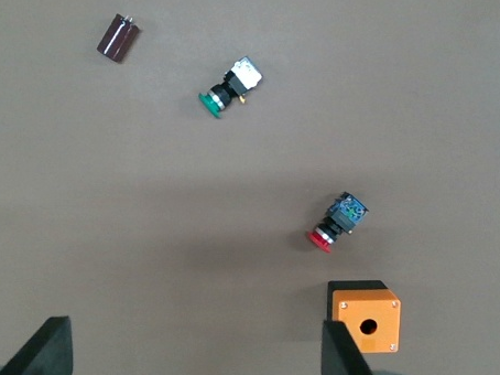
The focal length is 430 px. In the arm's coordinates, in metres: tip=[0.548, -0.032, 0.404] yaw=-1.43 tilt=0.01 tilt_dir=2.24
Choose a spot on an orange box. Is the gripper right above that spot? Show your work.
Orange box: at (366, 304)
Going straight down, the gripper lands at: (221, 181)
Error right in the picture ≈ 0.178 m
Error up in the picture ≈ -0.149 m
Picture right, in the arm's axes = (cos(yaw), sin(yaw)) = (cos(-1.43), sin(-1.43)) = (0.140, -0.990)
Picture up, in the arm's axes = (-sin(yaw), cos(yaw)) = (0.990, 0.140)
Move = error right × picture right + error up × picture up = 0.178 × (0.140, -0.990) + (-0.149) × (0.990, 0.140) = (-0.123, -0.197) m
Target = tip + move = (0.548, -0.032) + (-0.123, -0.197) = (0.425, -0.229) m
Distance to move = √((-0.123)² + (-0.197)²) = 0.232 m
Lined up (within 0.02 m)? 0.232 ≥ 0.02, so no
